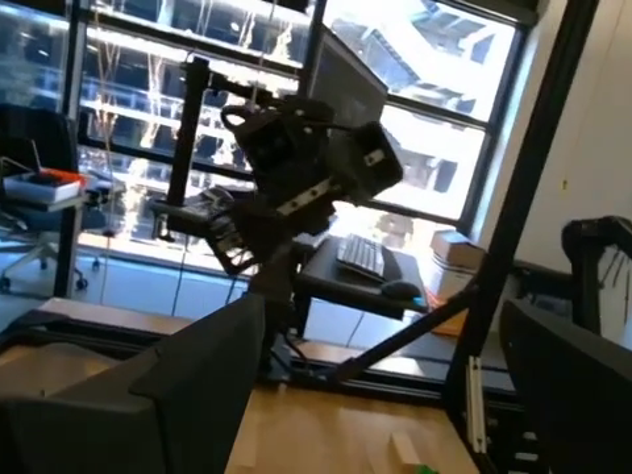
Is the spot at pixel (325, 36) less than 50cm from the camera? Answer yes or no.
no
Compute the depth of the spot at pixel (127, 260) in camera coordinates. Reply in plain English.
Estimated at 352cm.
Relative to the camera, is the spot at pixel (80, 291) farther off than the spot at pixel (128, 123)? Answer yes or no.
no
Quick one: depth of the spot at pixel (109, 235)? Reply in plain English.
About 351cm.
What's the camera's distance to the spot at pixel (620, 42)? Reply in plain English.
301cm or so.
Please tell me the depth of the spot at pixel (117, 269) as seen from the camera. Reply in plain English.
Looks like 335cm.
